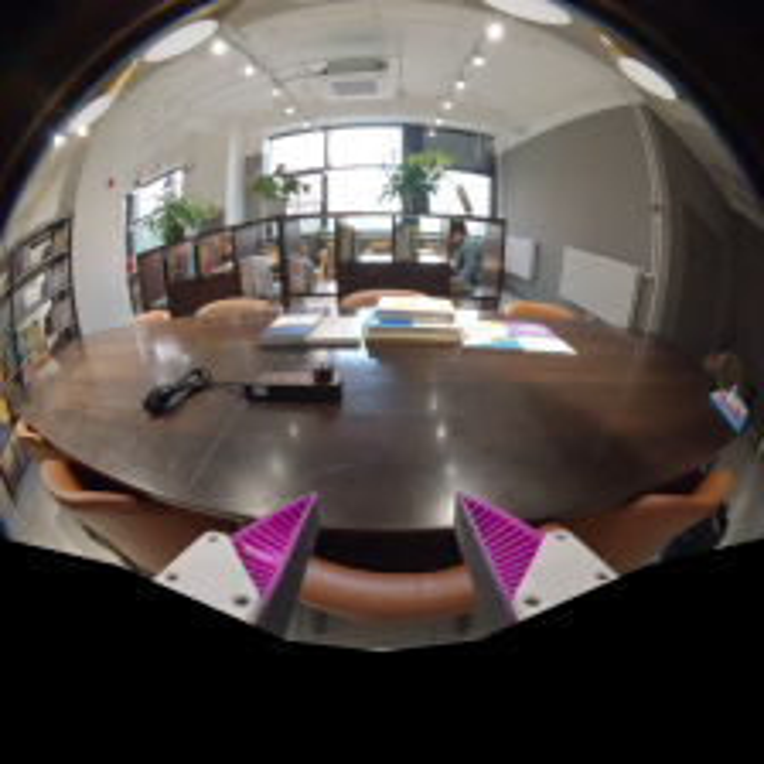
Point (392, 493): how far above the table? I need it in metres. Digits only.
0.00
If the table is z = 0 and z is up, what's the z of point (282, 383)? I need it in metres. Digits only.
0.03
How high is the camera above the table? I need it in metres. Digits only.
0.34
